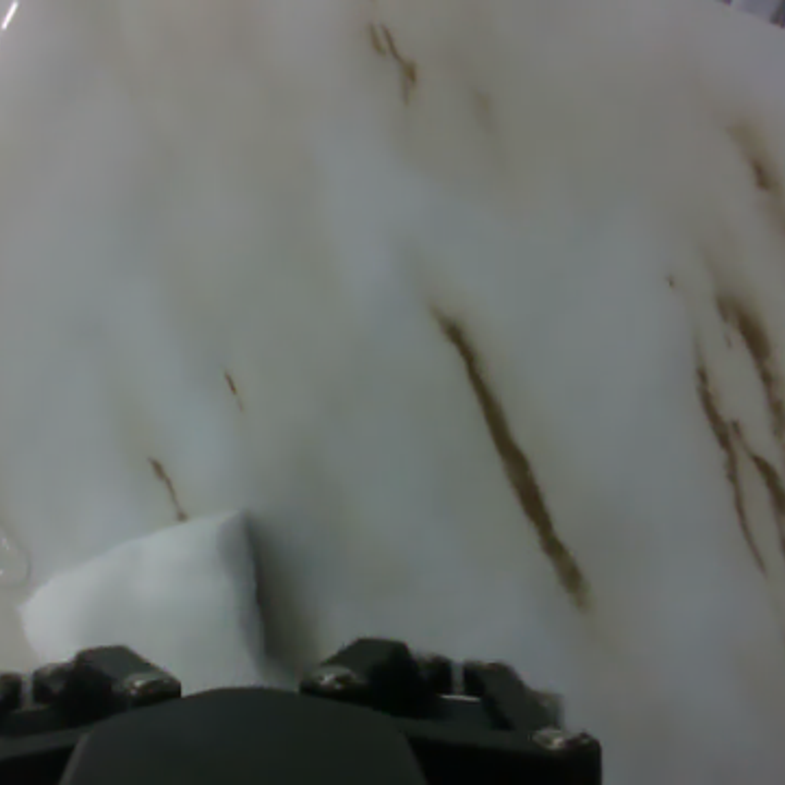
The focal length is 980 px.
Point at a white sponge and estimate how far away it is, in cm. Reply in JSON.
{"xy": [155, 598], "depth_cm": 27.5}
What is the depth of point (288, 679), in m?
0.29
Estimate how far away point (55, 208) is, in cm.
30.8
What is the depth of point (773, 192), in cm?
28.0
